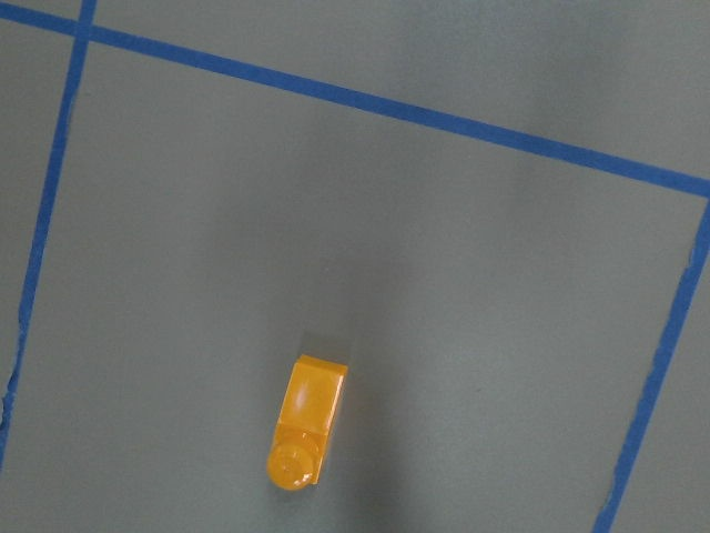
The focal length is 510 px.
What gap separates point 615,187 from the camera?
30.2 cm

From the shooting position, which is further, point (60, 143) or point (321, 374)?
point (60, 143)

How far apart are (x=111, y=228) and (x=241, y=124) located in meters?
0.110

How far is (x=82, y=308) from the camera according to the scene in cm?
34.4

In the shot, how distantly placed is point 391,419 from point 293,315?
0.091 meters

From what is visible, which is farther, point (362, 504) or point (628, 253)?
point (362, 504)

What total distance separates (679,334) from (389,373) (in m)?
0.175

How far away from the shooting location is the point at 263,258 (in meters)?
0.328

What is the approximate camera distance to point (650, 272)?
0.999 feet

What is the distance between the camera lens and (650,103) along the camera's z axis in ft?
0.970

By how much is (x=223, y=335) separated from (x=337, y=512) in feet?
0.456

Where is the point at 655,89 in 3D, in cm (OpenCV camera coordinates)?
(17.2, -10.1, 29.5)

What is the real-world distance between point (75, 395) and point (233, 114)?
0.218 metres

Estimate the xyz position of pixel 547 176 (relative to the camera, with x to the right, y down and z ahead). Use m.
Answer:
(0.114, -0.053, 0.306)

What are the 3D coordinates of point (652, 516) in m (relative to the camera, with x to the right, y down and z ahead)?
(0.185, 0.157, 0.318)

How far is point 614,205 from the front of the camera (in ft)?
0.995

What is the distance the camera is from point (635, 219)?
30.3 centimetres

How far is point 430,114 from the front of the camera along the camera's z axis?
30.9 cm

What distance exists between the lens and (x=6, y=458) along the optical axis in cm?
36.1

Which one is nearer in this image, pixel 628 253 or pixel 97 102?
pixel 628 253

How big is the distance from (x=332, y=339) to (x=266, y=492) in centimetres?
11.4
